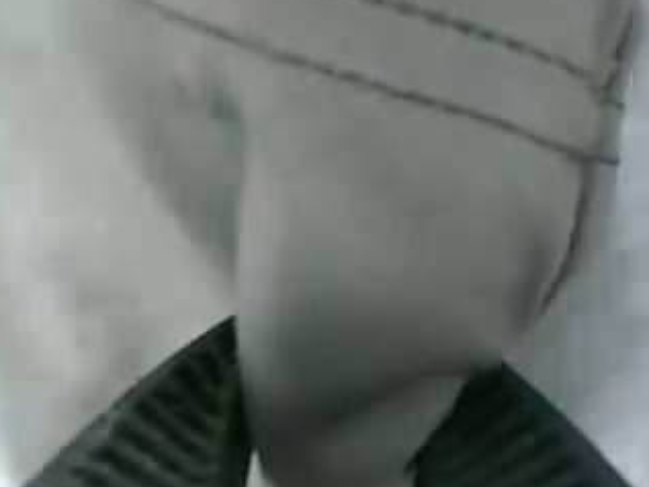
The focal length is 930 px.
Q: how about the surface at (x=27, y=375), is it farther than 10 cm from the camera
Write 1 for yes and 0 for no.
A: 1
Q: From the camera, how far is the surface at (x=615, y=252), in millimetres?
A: Approximately 181 mm
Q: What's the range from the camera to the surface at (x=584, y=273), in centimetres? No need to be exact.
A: Approximately 18 cm
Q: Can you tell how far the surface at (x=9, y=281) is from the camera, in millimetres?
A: Approximately 200 mm
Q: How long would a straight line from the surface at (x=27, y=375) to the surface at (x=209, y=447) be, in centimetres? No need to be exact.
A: Approximately 12 cm
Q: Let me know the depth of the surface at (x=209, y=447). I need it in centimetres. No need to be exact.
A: Approximately 11 cm
